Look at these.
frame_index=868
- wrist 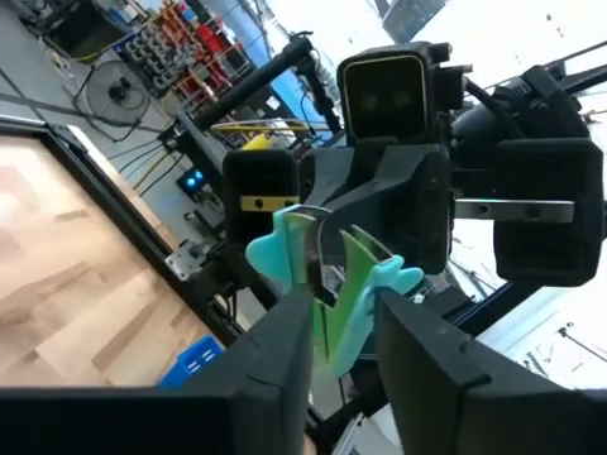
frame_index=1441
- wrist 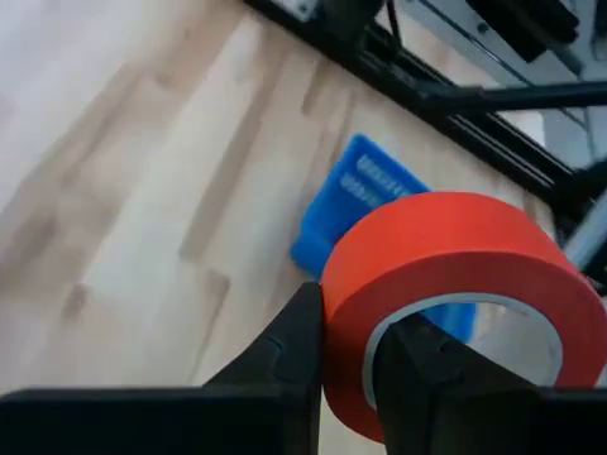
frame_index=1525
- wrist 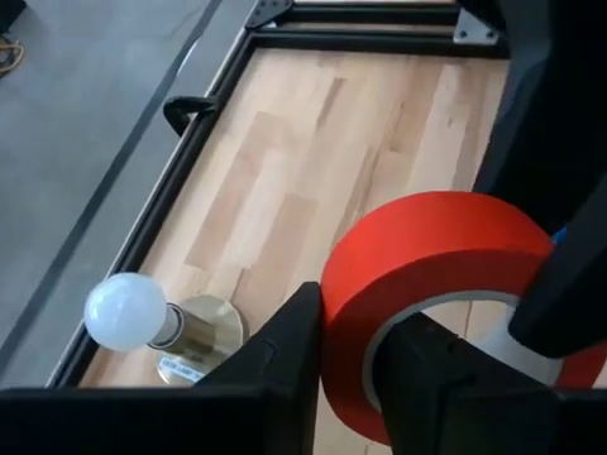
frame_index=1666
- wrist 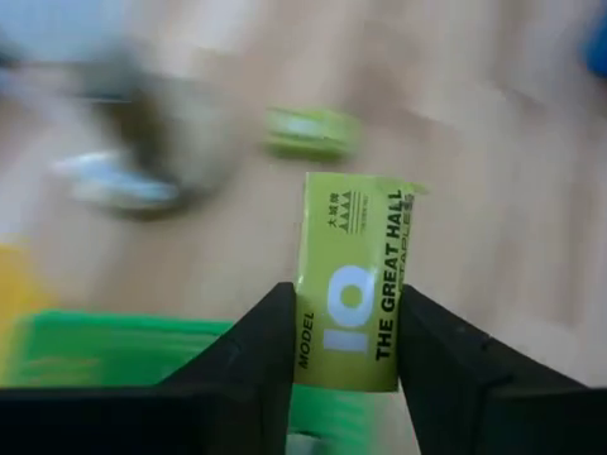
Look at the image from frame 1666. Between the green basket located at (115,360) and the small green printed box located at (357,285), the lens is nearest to the small green printed box.
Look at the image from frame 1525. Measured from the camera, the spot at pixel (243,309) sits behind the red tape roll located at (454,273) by 34.9 centimeters.
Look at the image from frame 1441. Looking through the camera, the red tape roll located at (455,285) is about 7.9 centimeters away.
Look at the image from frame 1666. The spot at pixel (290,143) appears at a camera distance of 26.2 centimeters.
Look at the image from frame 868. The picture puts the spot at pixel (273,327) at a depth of 8.0 centimeters.
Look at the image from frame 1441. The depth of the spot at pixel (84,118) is 29.8 centimeters.
